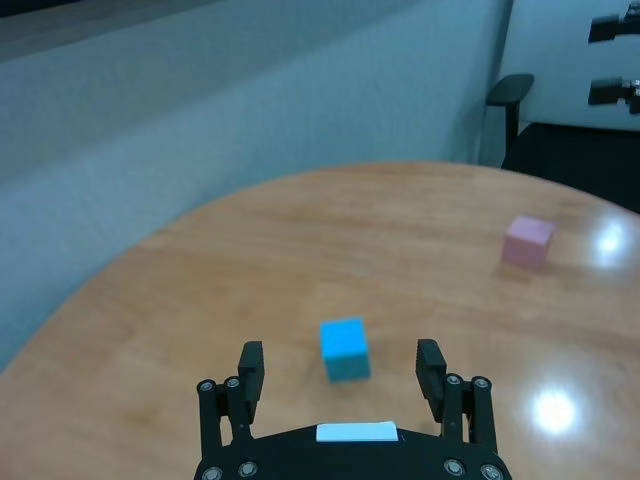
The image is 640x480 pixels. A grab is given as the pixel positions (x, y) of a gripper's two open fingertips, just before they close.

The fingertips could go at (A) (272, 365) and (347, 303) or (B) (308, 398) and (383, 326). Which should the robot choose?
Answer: B

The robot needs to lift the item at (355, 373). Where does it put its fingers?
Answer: [[311, 362], [383, 352]]

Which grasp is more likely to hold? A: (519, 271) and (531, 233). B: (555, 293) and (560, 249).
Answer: A

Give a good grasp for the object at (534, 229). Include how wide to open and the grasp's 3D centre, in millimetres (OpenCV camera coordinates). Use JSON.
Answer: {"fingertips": [[494, 242], [560, 260]], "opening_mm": 53, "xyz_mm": [180, 6, 333]}

